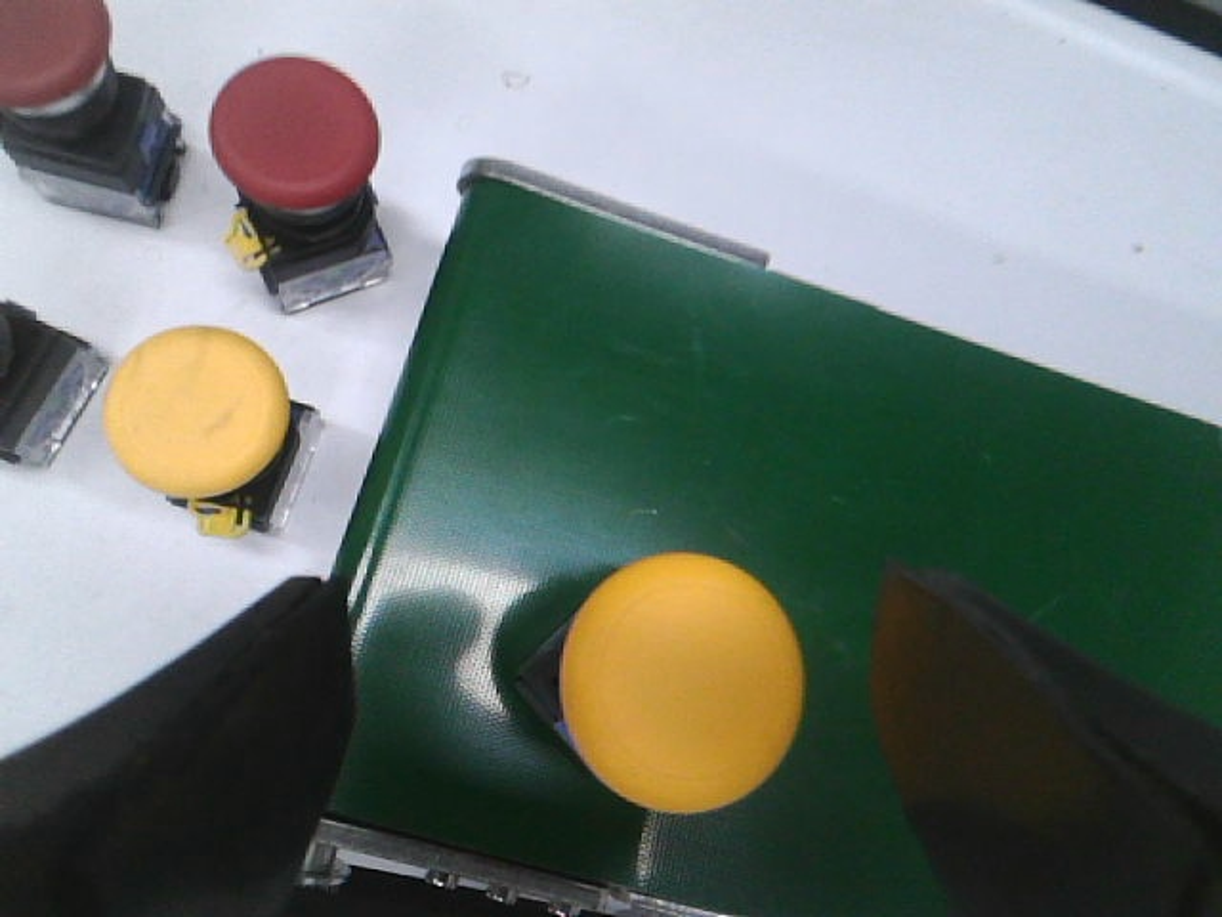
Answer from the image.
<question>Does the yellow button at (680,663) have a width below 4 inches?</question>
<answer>yes</answer>
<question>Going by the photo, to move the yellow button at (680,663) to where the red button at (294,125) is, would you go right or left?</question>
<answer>left</answer>
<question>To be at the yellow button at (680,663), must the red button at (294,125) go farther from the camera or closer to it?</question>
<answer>closer</answer>
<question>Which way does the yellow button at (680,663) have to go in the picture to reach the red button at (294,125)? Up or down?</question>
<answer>up</answer>
